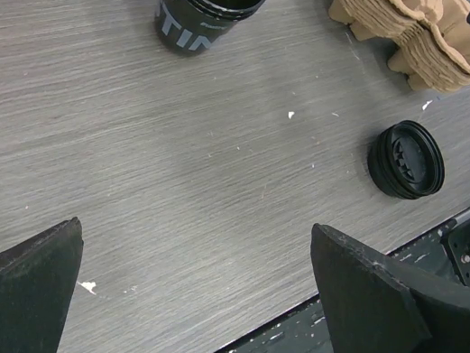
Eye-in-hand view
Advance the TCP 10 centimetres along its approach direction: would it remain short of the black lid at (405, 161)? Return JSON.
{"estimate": true}

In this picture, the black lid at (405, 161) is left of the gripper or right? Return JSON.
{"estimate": "right"}

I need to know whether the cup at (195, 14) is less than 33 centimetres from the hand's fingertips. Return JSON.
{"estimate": true}

